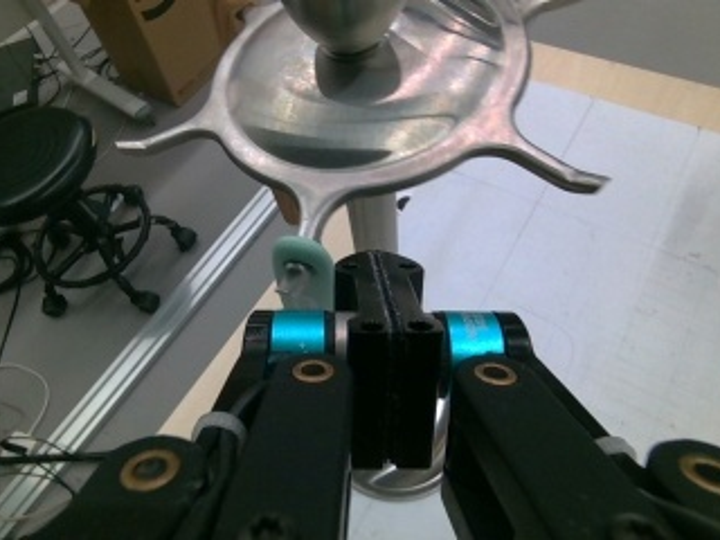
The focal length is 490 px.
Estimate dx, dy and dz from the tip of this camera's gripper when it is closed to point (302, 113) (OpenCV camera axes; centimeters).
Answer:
(-1.6, -4.7, 0.9)

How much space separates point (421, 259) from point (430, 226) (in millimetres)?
47

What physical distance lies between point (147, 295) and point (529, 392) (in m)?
1.296

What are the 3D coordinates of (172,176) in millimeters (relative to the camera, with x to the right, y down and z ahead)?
(-590, -293, 1494)

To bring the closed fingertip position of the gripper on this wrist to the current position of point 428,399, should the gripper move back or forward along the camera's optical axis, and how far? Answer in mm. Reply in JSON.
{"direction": "back", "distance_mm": 27}

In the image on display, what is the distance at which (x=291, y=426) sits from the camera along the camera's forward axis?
0.198ft

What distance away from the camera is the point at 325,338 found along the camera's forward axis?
88 mm

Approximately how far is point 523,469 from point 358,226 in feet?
0.457

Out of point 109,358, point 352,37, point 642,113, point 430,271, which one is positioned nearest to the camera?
point 352,37

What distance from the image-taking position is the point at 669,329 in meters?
0.493

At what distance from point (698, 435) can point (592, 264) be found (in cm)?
18.2

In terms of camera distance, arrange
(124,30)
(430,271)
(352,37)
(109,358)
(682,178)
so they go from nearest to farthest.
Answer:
(352,37) → (430,271) → (682,178) → (109,358) → (124,30)

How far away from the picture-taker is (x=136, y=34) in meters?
1.421

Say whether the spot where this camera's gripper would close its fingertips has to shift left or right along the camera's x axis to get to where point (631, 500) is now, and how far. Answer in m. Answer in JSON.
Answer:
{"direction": "right", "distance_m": 0.025}

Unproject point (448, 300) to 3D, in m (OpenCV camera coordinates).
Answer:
(0.093, 0.032, 0.523)

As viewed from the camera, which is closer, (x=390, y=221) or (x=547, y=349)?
(x=390, y=221)

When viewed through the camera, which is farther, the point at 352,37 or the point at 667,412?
the point at 667,412

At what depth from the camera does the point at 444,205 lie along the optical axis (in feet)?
1.923

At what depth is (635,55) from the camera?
5.177 ft

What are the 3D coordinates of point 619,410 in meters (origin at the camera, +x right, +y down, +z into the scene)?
(0.234, 0.127, 0.457)

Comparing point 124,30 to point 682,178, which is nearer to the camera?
point 682,178

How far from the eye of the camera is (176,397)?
1.142 metres

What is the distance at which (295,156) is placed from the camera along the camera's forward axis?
0.119 m

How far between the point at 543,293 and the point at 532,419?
0.487 metres

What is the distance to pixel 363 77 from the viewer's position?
0.123m

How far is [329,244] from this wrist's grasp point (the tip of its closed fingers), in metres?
0.475

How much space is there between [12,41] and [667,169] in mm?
2301
